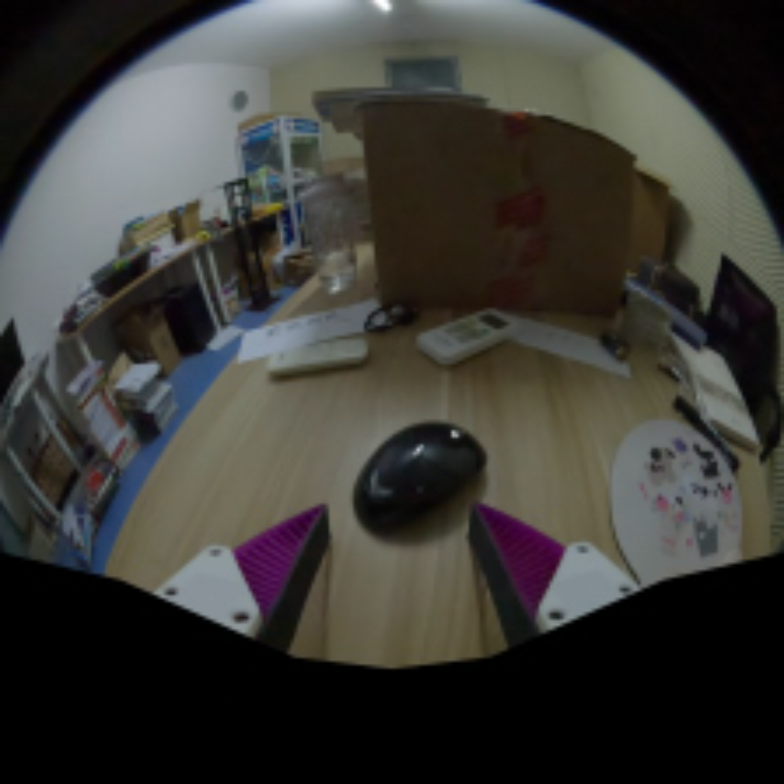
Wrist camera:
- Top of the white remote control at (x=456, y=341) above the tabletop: 0.8 inches
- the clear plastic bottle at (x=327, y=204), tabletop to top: 7.7 inches
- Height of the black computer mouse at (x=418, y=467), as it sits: 1.4 inches
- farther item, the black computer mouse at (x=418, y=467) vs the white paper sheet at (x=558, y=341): The white paper sheet
